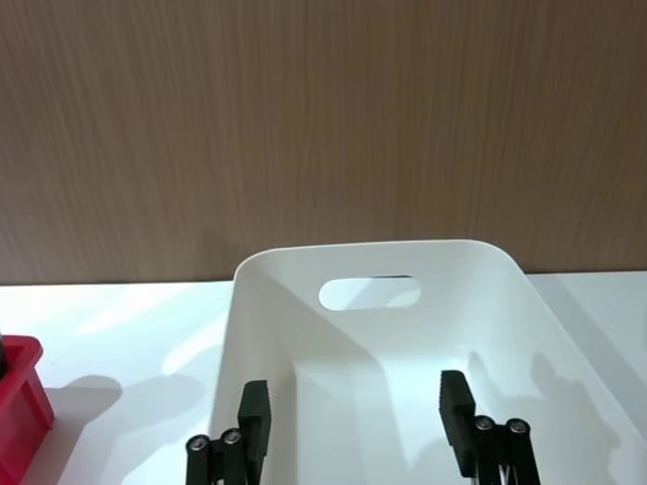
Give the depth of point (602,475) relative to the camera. approx. 23.2 centimetres
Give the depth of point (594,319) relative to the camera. approx. 46.0 centimetres
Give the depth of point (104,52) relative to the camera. approx. 40.3 centimetres
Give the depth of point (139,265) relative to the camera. approx. 51.8 centimetres
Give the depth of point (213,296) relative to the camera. approx. 50.5 centimetres
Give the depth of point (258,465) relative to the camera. approx. 14.2 centimetres
